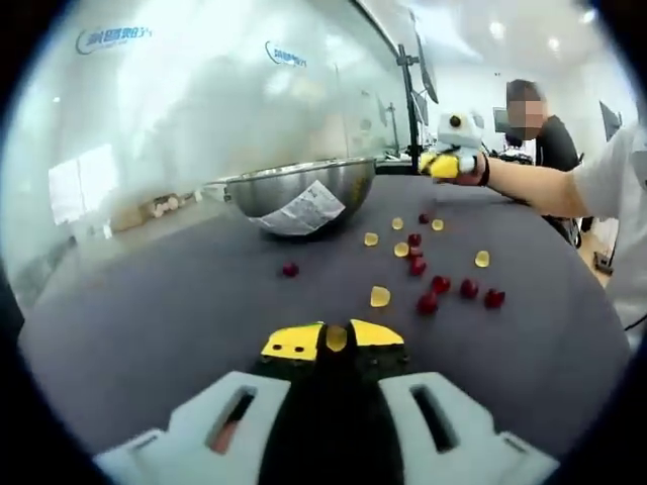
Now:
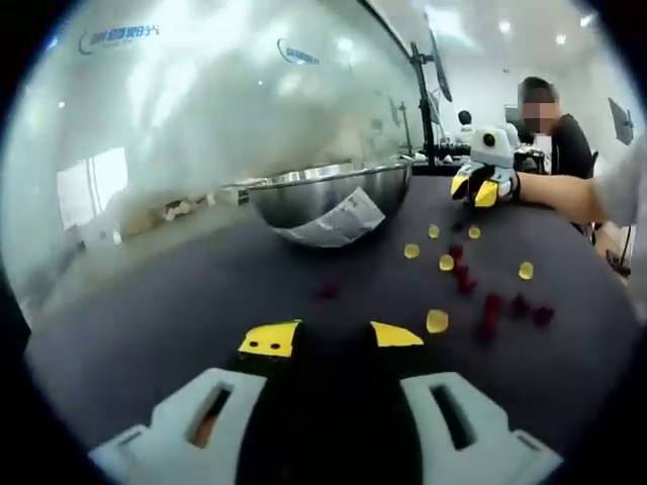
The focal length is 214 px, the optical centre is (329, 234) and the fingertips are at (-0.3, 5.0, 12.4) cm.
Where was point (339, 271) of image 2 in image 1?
[303, 257]
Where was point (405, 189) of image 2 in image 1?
[368, 182]
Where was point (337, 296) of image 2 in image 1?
[297, 279]
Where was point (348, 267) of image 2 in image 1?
[311, 253]
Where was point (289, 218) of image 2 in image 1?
[260, 208]
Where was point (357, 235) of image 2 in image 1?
[319, 224]
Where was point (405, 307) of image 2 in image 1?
[357, 290]
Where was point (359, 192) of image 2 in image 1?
[317, 184]
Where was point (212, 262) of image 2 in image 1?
[192, 251]
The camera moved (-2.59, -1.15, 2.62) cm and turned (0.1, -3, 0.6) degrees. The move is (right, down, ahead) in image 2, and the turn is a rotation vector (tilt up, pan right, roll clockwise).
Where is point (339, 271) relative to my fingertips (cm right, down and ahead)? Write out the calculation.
Same point in image 1: (303, 257)
Lens distortion: small
With the camera's turn undone = (303, 257) rotated by (-0.1, 3, -0.6) degrees = (315, 257)
Shift in x = 315 − 339 = -24 px
Pixels from centre = 315 − 329 = -14 px
Depth = (focal length × move right − pixels from centre × move ahead) / shift = (214 × (-2.59) − (-14) × 2.62) / (-24) = (-554.26 − (-36.68)) / (-24) = -517.58 / (-24) = 21.6 cm
Right of the camera = (x − centre x) × depth / focal length = (339 − 329) × 21.6 / 214 = 1.0 cm
Down from the camera = (y − centre y) × depth / focal length = (271 − 234) × 21.6 / 214 = 3.7 cm
Offset = (right, down, depth) − fingertips = (1.0, 3.7, 21.6) − (-0.3, 5.0, 12.4) = (1.3, -1.3, 9.2) cm
Between the fingers? no
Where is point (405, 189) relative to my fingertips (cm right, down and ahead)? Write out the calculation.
Same point in image 1: (368, 182)
Lens distortion: too large to triangulate
Estimated depth ≈ 21.5 cm
Right of the camera ≈ 8.2 cm
Down from the camera ≈ -4.8 cm
Offset = (right, down, depth) − fingertips = (8.2, -4.8, 21.5) − (-0.3, 5.0, 12.4) = (8.5, -9.8, 9.1) cm
Between the fingers? no
